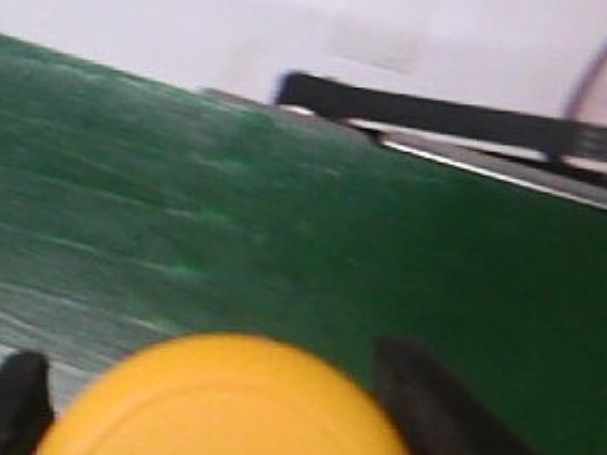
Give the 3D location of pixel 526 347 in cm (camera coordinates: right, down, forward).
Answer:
(4.9, 2.6, 24.3)

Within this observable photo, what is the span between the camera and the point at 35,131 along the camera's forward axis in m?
0.262

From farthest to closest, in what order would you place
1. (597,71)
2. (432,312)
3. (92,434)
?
(597,71), (432,312), (92,434)

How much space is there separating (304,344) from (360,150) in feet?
0.163

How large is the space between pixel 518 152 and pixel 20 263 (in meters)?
0.125

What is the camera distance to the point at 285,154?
25.8 centimetres

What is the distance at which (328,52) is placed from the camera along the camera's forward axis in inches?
13.67

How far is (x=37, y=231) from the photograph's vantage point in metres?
0.254

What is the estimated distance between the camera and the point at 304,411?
9.4 cm

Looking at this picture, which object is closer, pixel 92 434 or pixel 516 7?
pixel 92 434

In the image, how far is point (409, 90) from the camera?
34.2cm

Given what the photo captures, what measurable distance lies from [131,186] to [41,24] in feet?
0.400

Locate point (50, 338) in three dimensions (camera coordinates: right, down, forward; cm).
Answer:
(-5.9, 2.6, 24.6)

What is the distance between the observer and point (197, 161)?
0.259 metres

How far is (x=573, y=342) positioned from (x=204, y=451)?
166 mm

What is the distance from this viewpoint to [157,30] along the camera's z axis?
1.151ft

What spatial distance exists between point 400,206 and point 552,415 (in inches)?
2.23

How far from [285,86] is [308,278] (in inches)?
2.73

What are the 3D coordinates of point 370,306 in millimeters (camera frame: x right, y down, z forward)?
(15, 18, 247)

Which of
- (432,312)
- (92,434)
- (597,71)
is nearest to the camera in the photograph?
(92,434)

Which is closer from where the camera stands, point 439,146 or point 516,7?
point 439,146

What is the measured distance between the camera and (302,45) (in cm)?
34.8
